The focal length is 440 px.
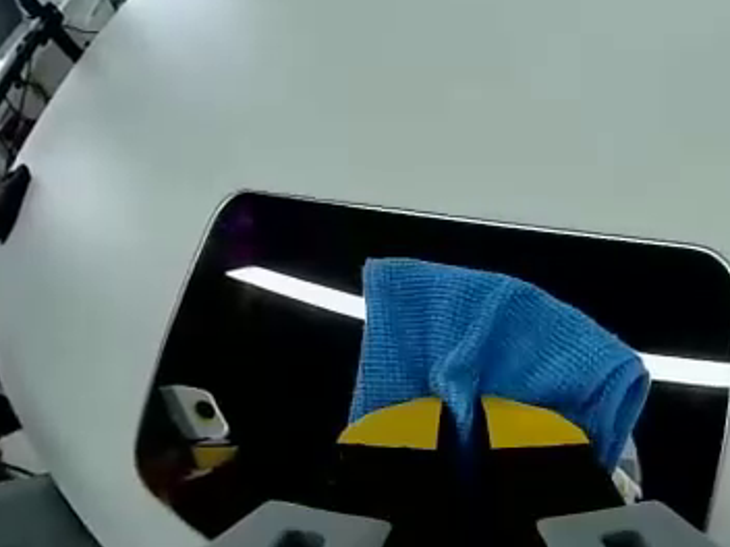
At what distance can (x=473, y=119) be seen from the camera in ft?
0.585

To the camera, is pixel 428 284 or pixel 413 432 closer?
pixel 413 432

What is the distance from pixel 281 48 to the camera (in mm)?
268

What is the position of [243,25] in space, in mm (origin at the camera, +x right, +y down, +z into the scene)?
(-108, -198, 311)

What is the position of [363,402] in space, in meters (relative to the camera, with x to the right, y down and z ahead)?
(-0.001, 0.037, 0.122)

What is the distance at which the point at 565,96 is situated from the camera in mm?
163

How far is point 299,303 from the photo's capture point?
0.584ft

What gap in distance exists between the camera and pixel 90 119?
1.311 ft

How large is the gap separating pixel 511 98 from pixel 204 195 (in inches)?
6.83

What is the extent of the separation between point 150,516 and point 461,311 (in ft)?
0.616

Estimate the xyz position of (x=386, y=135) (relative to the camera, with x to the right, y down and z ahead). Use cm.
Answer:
(0.9, -6.4, 19.5)

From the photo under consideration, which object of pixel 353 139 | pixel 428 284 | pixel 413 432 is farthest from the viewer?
pixel 353 139

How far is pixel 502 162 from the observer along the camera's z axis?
6.47 inches

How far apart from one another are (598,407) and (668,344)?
0.036 m

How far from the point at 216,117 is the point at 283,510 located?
0.845ft

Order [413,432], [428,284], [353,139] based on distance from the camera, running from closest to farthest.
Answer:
[413,432], [428,284], [353,139]

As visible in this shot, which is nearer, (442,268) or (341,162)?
(442,268)

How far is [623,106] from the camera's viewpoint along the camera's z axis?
149 mm

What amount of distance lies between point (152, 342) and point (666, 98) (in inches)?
10.82

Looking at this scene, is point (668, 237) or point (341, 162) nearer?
point (668, 237)

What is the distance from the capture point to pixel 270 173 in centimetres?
21.9

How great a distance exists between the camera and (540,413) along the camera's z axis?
0.099 metres

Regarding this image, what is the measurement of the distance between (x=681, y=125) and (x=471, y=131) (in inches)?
3.59
